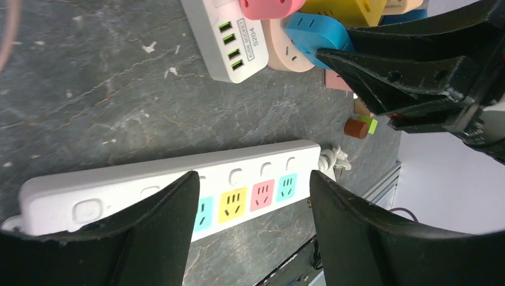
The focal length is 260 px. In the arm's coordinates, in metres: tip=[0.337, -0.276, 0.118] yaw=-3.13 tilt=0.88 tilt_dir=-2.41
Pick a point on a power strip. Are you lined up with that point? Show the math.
Power strip: pixel (228, 34)
Going straight down, the gripper lands at: (170, 133)
Offset right in the picture ≈ 0.043 m
Offset up in the picture ≈ 0.081 m
Picture right, in the arm's axes = (cos(yaw), sin(yaw)) = (cos(-3.13), sin(-3.13)) = (-1.000, -0.012)
Picture up, in the arm's axes = (-sin(yaw), cos(yaw)) = (0.012, -1.000)
Move = offset right * picture right + offset up * picture up = 0.043 * (-1.000, -0.012) + 0.081 * (0.012, -1.000) = (-0.042, -0.082) m
Target = tip + move = (0.337, -0.276) + (-0.042, -0.082) = (0.295, -0.358) m
Length of the move = sqrt((-0.042)^2 + (-0.082)^2) = 0.092 m
Lined up (within 0.02 m)? 0.092 >= 0.02, so no
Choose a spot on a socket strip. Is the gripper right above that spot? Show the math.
Socket strip: pixel (255, 178)
Going straight down, the gripper lands at: (170, 133)
Offset right in the picture ≈ 0.074 m
Offset up in the picture ≈ -0.060 m
Picture right, in the arm's axes = (cos(yaw), sin(yaw)) = (cos(-3.13), sin(-3.13)) = (-1.000, -0.012)
Picture up, in the arm's axes = (-sin(yaw), cos(yaw)) = (0.012, -1.000)
Move = offset right * picture right + offset up * picture up = 0.074 * (-1.000, -0.012) + (-0.060) * (0.012, -1.000) = (-0.075, 0.059) m
Target = tip + move = (0.337, -0.276) + (-0.075, 0.059) = (0.262, -0.217) m
Length of the move = sqrt((-0.075)^2 + 0.059^2) = 0.095 m
Lined up (within 0.02 m)? 0.095 >= 0.02, so no
